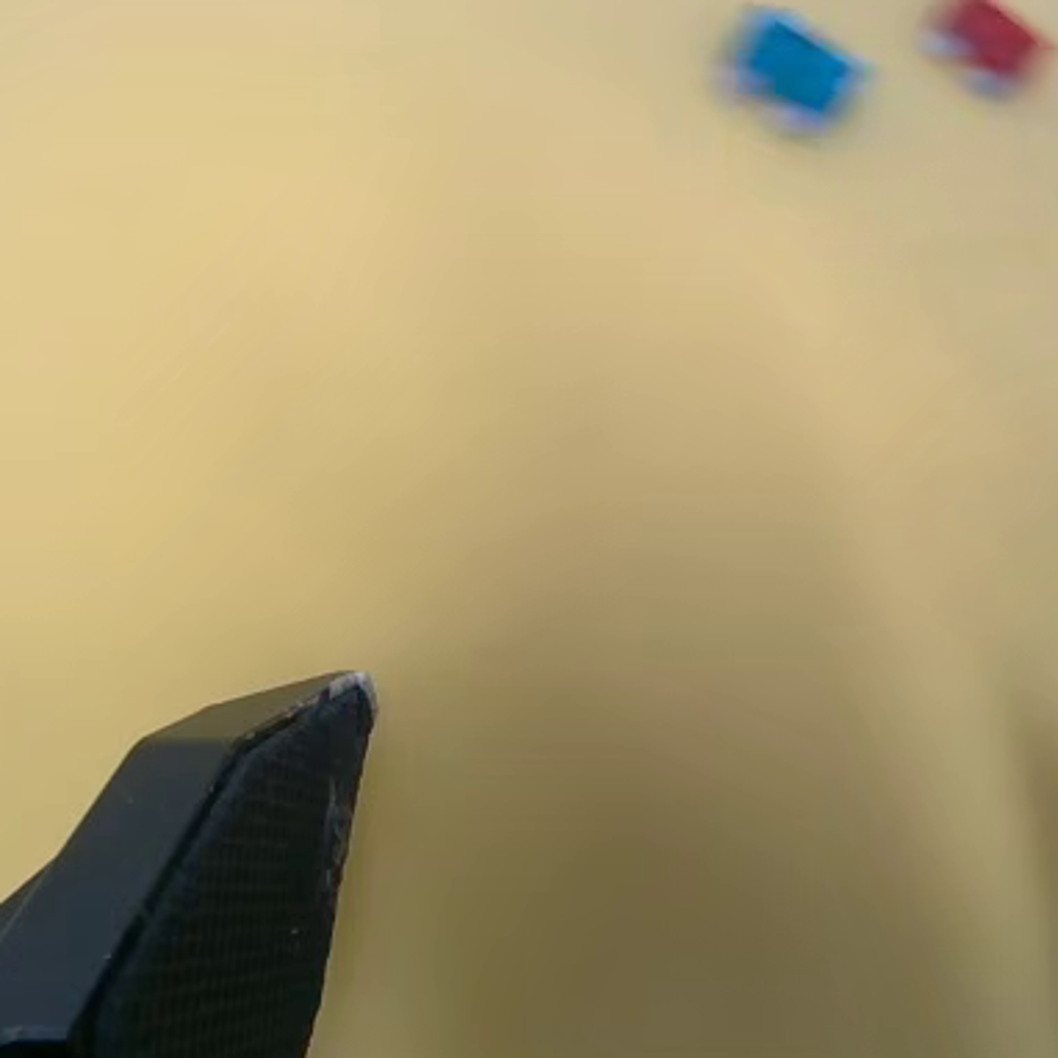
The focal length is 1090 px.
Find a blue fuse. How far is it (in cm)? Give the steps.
Position in the image: (782, 65)
Opposite edges: (738, 37), (844, 109)
Apparent size = √((844 − 738)² + (109 − 37)²) = 128 px
Actual size ≈ 2.0 cm
Depth = focal length × actual size ÷ apparent size = 1090 × 2.0 ÷ 128 = 17.0 cm
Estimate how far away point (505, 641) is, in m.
0.110
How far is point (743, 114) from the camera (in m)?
0.161
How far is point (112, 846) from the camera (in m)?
0.065
